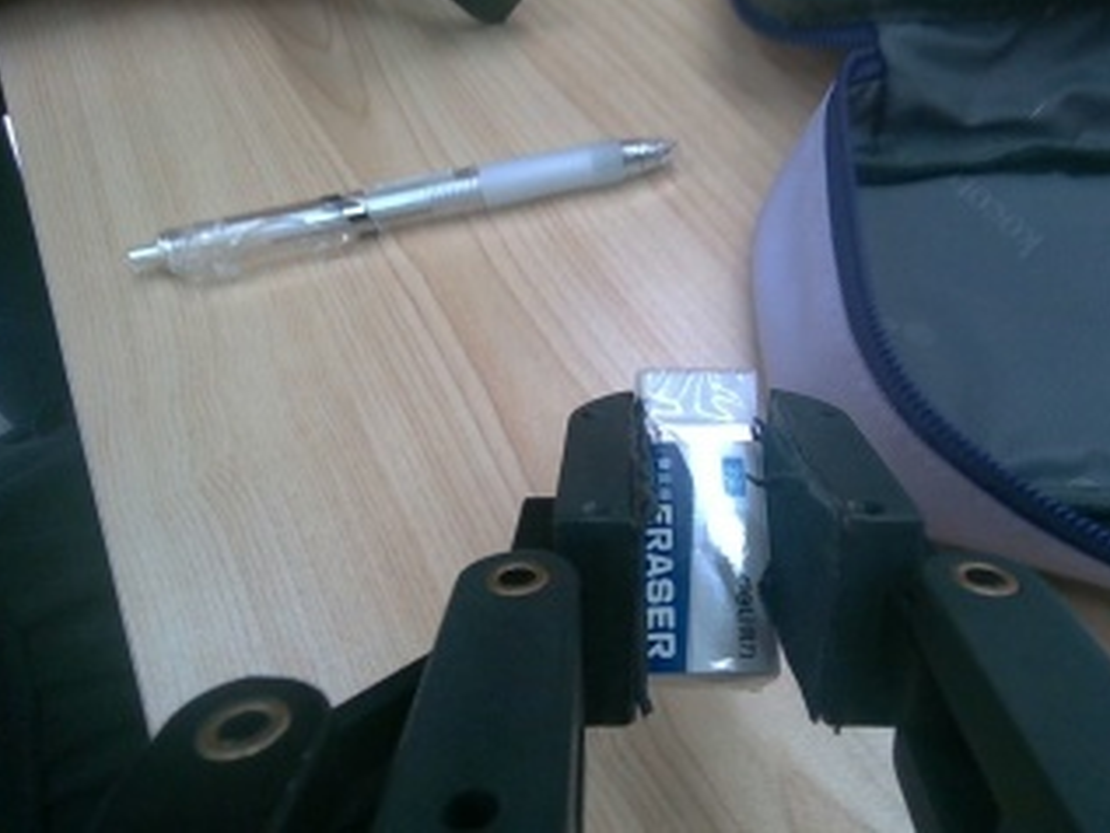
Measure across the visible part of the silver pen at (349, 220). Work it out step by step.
True size ≈ 14.6 cm
Edges: (133, 267), (670, 151)
Size in the image = sqrt((670 - 133)^2 + (267 - 151)^2) = 549 px
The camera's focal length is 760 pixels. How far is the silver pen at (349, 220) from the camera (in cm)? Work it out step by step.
Distance = focal length * true size / size in the image = 760 * 14.6 / 549 = 20.2 cm
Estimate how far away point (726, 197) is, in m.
0.202
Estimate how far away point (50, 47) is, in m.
0.262
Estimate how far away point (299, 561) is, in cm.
16.0
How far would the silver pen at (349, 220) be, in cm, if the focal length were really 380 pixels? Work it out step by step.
Distance = focal length * true size / size in the image = 380 * 14.6 / 549 = 10.1 cm
